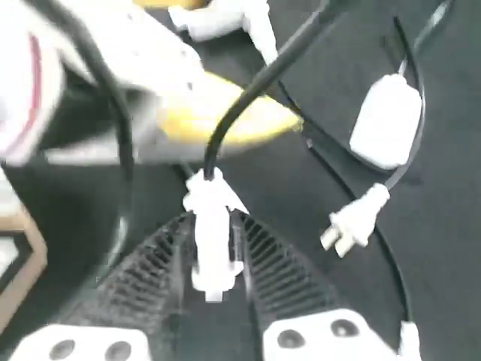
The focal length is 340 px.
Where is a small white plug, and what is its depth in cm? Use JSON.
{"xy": [353, 223], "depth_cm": 20.4}
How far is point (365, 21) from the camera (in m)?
0.24
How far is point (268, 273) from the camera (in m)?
0.10
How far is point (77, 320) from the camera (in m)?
0.08
